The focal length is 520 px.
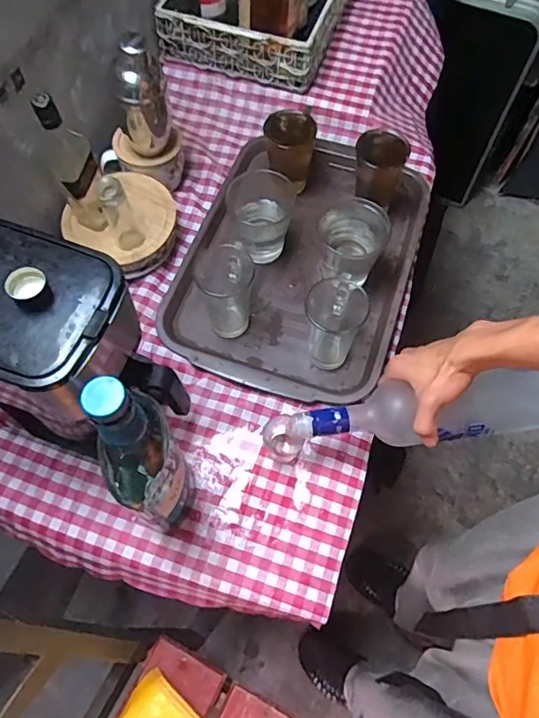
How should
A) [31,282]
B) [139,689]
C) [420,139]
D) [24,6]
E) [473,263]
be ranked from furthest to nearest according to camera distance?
[473,263] → [420,139] → [139,689] → [24,6] → [31,282]

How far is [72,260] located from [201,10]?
58.0cm

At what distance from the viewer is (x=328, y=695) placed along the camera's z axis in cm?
105.4

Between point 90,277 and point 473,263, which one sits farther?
point 473,263

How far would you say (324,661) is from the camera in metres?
1.08

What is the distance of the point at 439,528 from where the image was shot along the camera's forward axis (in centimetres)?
123.6

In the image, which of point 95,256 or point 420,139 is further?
point 420,139

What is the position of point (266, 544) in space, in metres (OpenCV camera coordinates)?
(-0.003, 0.207, 0.580)

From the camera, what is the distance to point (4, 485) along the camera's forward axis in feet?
1.98

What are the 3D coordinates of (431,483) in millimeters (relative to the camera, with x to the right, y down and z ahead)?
(396, 304, 1270)

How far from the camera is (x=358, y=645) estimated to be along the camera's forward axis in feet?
3.61

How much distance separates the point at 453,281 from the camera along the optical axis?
1.51 meters

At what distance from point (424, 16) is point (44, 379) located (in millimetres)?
948

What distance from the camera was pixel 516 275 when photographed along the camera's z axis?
1515mm

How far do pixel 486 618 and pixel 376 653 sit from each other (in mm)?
769

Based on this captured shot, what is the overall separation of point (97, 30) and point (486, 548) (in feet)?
2.60

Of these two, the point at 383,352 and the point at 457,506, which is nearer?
the point at 383,352

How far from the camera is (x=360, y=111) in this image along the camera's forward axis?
2.691ft

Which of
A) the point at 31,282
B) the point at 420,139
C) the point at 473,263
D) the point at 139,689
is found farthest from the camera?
the point at 473,263

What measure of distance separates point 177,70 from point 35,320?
0.62 meters

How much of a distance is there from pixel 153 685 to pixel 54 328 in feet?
1.81

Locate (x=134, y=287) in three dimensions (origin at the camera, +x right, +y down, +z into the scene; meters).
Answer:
(-0.184, -0.097, 0.707)

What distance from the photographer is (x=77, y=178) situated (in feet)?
2.03
